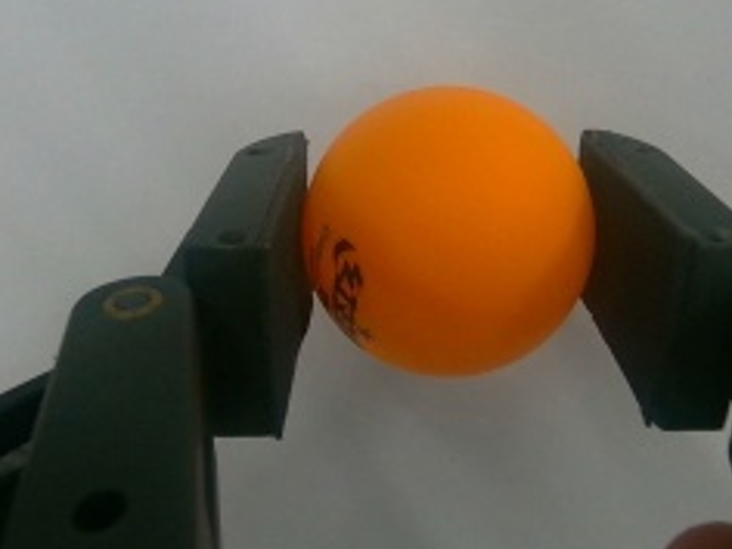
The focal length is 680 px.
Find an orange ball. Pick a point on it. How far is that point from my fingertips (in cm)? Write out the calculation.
Where the fingertips would meet: at (449, 240), depth ≈ 11.2 cm
Orange ball: at (448, 209), depth ≈ 7.9 cm
Forward = object depth − fingertip depth = 7.9 − 11.2 = -3.3 cm
Right of the fingertips ≈ -0.3 cm
Down from the fingertips ≈ -0.6 cm
Straight-line distance = √(forward² + right² + down²) = √((-3.3)² + (-0.3)² + (-0.6)²) = 3.4 cm
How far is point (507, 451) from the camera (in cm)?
13.3
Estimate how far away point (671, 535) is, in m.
0.131
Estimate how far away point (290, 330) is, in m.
0.086
